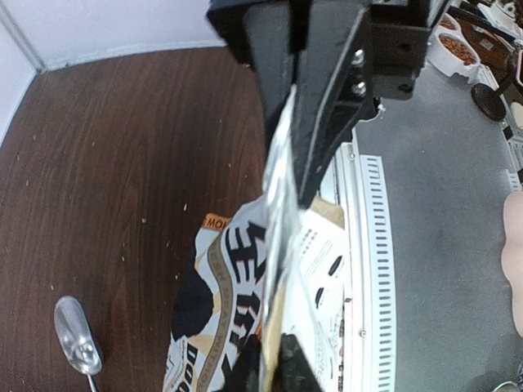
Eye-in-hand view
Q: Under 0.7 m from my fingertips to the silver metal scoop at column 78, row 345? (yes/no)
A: yes
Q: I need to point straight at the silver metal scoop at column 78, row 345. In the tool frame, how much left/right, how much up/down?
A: left 0.271 m and down 0.215 m
